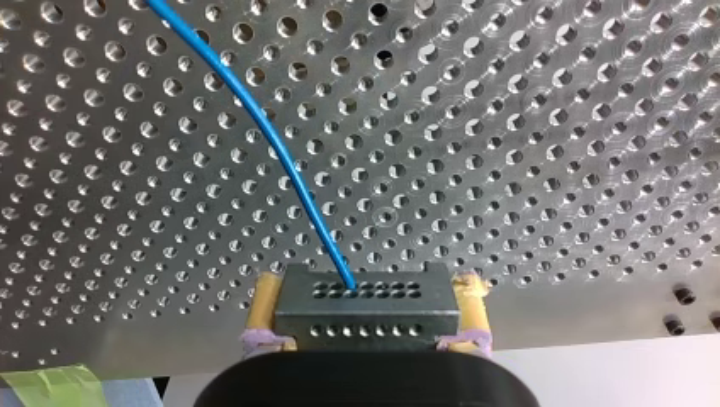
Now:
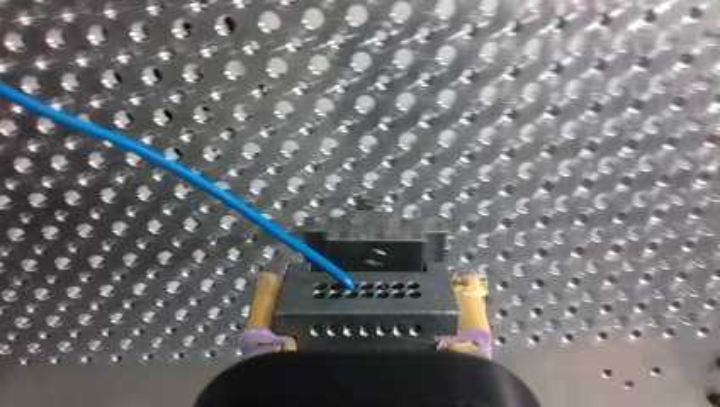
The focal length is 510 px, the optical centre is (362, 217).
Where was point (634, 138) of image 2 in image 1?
out of view
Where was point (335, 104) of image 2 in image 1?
out of view
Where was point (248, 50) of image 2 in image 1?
out of view
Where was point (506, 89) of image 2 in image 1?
out of view
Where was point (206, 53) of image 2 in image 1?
out of view
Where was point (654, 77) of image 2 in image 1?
out of view
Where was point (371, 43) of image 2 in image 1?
out of view
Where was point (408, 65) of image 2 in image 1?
out of view
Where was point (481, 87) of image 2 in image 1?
out of view
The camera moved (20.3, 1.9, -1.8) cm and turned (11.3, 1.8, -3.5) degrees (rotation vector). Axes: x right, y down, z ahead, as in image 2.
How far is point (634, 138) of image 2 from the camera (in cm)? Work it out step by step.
Same point in image 1: out of view, so can't triangulate
Depth ≈ 25.4 cm
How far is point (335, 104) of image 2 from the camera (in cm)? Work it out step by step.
Same point in image 1: out of view, so can't triangulate
Depth ≈ 24.9 cm
